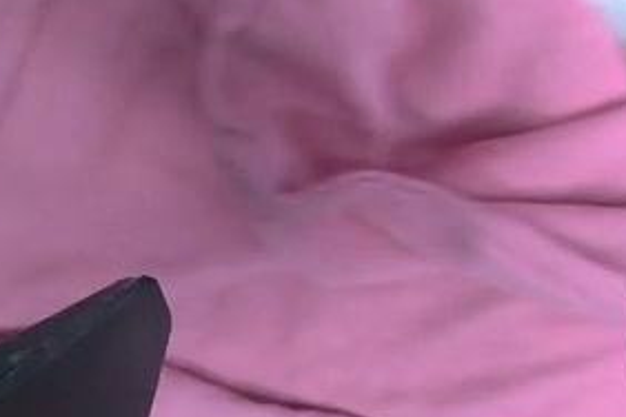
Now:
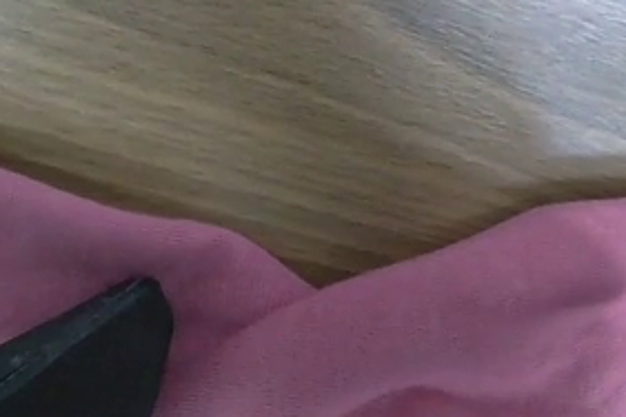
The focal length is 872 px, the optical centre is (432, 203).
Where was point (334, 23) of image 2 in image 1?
out of view
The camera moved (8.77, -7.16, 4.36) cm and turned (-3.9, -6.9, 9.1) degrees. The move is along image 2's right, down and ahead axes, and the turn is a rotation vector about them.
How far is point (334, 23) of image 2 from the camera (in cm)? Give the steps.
In image 1: out of view, so can't triangulate
Depth ≈ 14.3 cm
